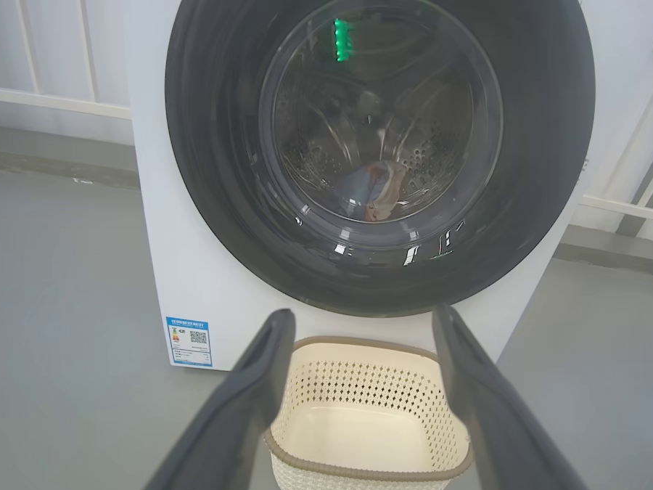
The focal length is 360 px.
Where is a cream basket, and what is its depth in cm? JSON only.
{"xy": [368, 440], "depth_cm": 57.9}
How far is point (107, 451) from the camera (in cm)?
48.3
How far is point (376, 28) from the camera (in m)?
0.38
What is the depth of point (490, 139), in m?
0.42
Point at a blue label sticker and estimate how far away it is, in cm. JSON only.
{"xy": [190, 340], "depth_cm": 58.0}
